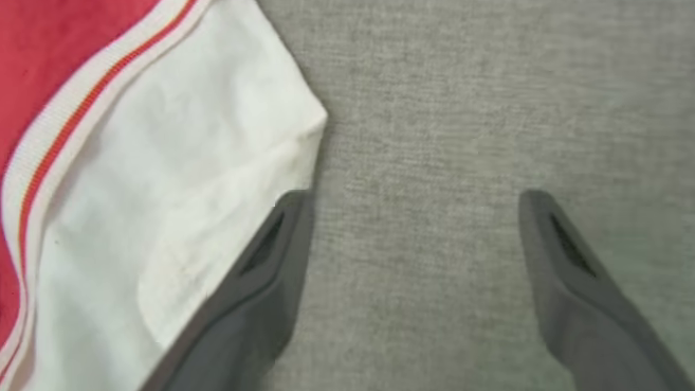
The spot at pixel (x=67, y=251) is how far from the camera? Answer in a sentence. That's 0.151 m.
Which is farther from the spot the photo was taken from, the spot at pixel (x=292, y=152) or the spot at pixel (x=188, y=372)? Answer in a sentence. The spot at pixel (x=292, y=152) is further away.
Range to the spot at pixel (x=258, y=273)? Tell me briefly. Somewhere near 0.087 m.
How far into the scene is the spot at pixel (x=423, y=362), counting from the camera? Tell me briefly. 0.140 m.
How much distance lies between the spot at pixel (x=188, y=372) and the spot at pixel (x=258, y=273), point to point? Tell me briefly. Around 0.019 m.
